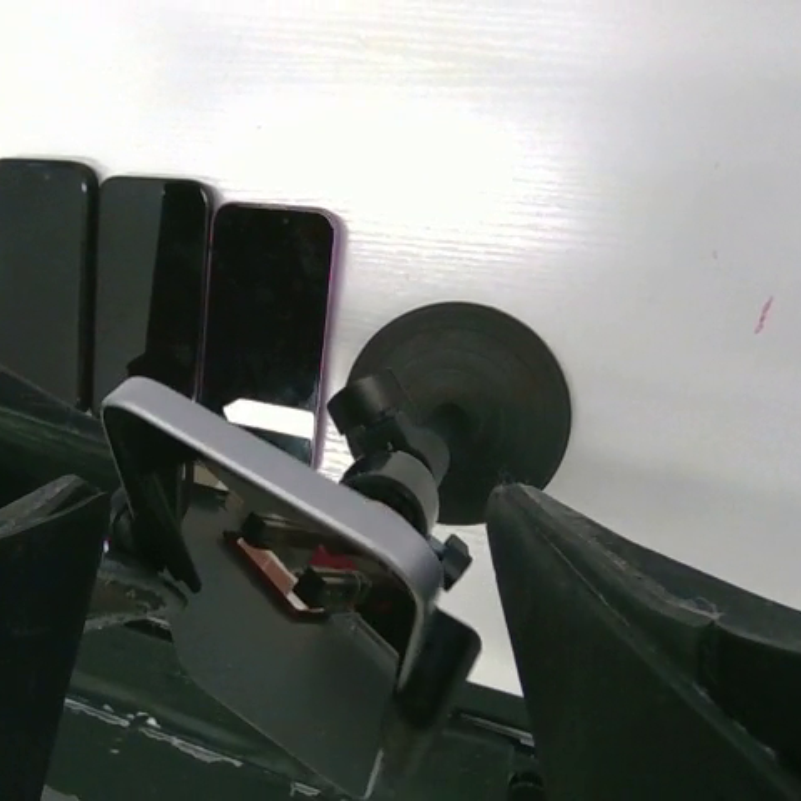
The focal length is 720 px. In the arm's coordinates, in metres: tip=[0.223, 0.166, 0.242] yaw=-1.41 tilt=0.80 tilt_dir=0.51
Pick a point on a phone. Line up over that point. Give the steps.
Phone: pixel (39, 191)
Spot straight below the gripper: (294, 486)
Gap right in the picture: about -0.239 m
Gap up in the picture: about 0.102 m
Picture right, in the arm's axes = (cos(yaw), sin(yaw)) = (cos(-1.41), sin(-1.41)) = (0.160, -0.987)
Picture up, in the arm's axes = (-sin(yaw), cos(yaw)) = (0.987, 0.160)
Move = gap right * picture right + gap up * picture up = -0.239 * (0.160, -0.987) + 0.102 * (0.987, 0.160) = (0.062, 0.252) m
Goal = tip + move = (0.223, 0.166) + (0.062, 0.252) = (0.285, 0.418) m
Distance to move = sqrt(0.062^2 + 0.252^2) = 0.260 m
Lined up to begin with (within 0.02 m)? 0.260 >= 0.02, so no
